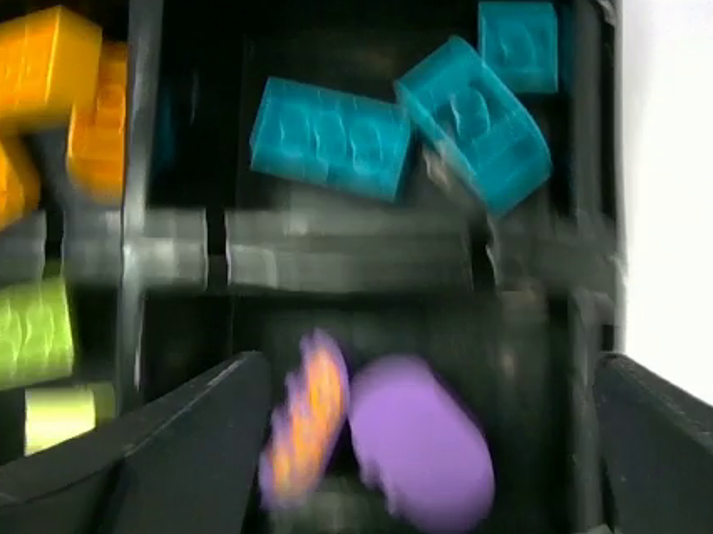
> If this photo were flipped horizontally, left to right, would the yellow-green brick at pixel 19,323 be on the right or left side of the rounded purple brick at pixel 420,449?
right
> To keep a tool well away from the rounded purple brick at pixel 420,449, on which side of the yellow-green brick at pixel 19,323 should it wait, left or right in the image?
left
